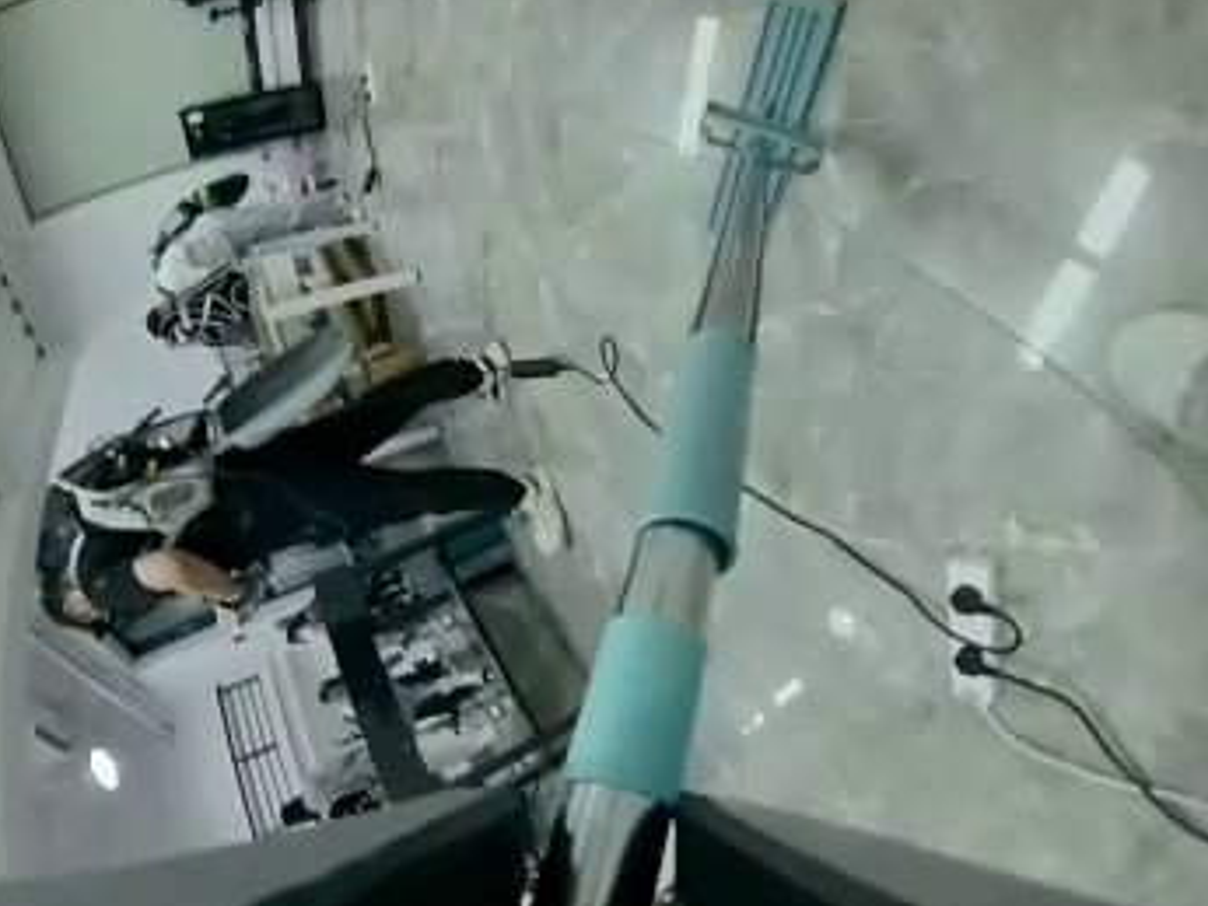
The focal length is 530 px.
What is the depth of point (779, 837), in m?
0.08
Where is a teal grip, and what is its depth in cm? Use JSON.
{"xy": [639, 715], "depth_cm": 11.0}
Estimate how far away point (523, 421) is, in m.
1.71
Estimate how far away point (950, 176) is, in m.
0.41
